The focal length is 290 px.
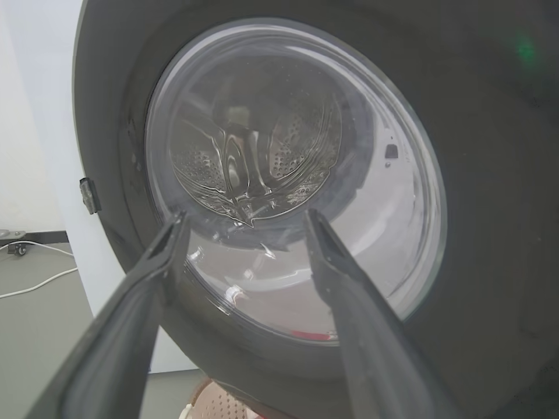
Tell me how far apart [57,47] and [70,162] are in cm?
13.8

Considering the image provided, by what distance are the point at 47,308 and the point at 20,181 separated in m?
0.464

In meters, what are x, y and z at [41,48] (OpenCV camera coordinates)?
(-0.273, -0.186, 0.288)

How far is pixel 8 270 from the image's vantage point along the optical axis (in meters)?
0.857

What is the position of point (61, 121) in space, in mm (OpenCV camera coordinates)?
(-272, -110, 325)

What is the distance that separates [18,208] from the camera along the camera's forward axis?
3.011 ft

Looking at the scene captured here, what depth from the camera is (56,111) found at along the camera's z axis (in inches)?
12.59

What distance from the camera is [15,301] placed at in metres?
0.750

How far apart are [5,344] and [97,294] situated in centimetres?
45.1

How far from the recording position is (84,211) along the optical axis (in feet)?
1.253

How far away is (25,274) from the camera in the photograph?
2.799ft

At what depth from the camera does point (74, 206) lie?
378 mm

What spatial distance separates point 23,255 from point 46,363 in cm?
54.5

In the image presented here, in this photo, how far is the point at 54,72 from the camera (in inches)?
11.89

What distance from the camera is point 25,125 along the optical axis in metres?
0.797

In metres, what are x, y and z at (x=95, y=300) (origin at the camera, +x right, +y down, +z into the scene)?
(-0.317, 0.158, 0.465)
